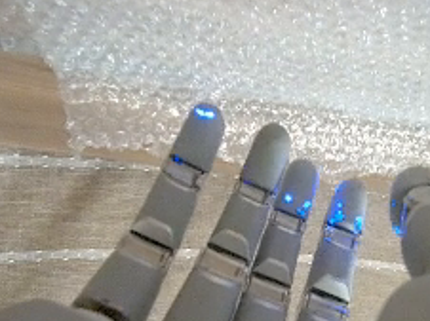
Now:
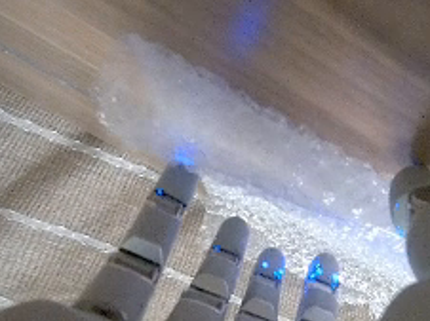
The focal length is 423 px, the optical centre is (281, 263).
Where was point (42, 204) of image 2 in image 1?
out of view
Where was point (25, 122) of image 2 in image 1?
out of view
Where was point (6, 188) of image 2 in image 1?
out of view
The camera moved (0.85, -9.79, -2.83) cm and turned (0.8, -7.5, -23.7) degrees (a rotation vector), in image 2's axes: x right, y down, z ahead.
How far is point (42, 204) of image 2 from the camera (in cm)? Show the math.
Match in image 1: out of view, so can't triangulate
Depth ≈ 55.1 cm
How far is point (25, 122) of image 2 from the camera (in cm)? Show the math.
Match in image 1: out of view, so can't triangulate
Depth ≈ 53.5 cm
